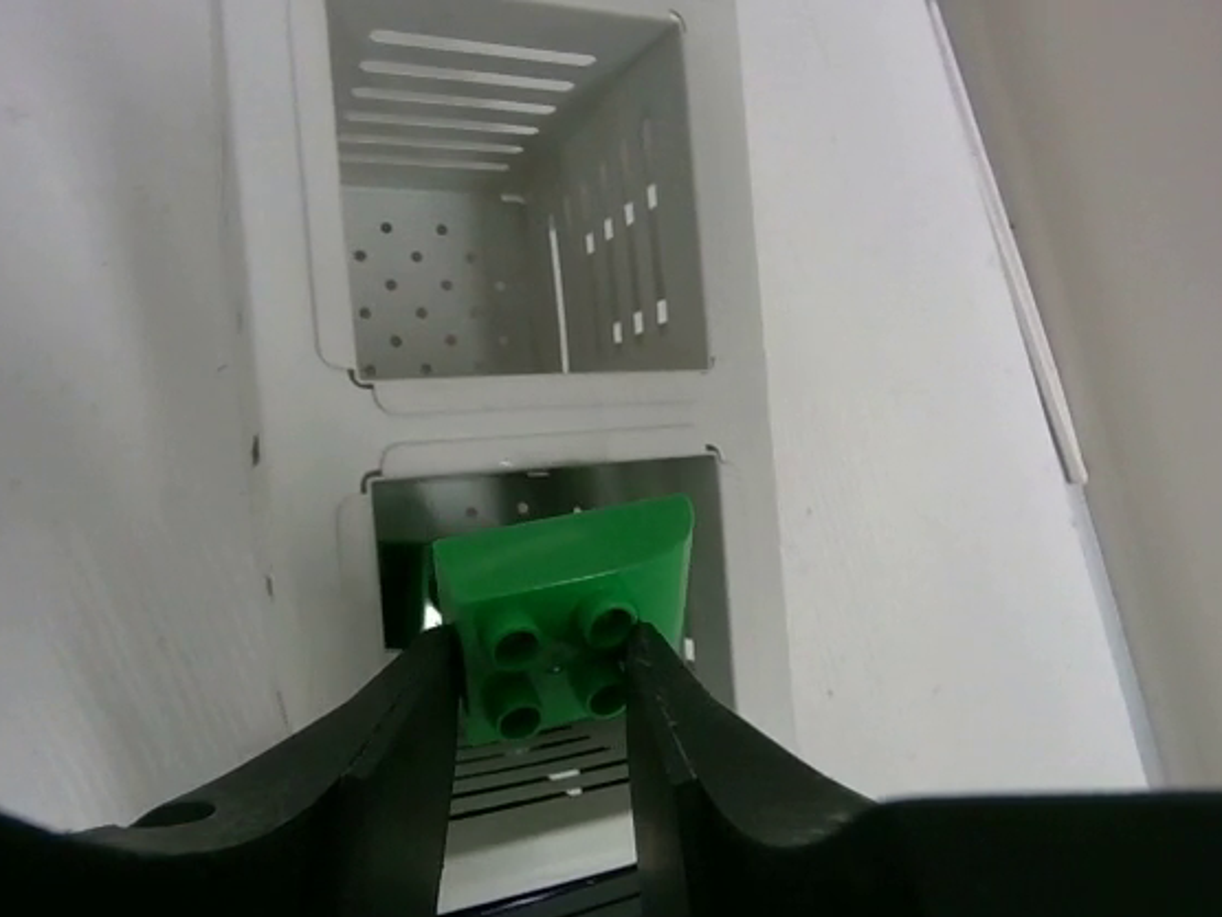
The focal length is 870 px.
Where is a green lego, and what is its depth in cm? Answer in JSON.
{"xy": [541, 599], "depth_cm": 13.9}
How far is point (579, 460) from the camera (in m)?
0.175
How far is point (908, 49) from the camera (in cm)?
37.2
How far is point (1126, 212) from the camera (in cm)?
36.2
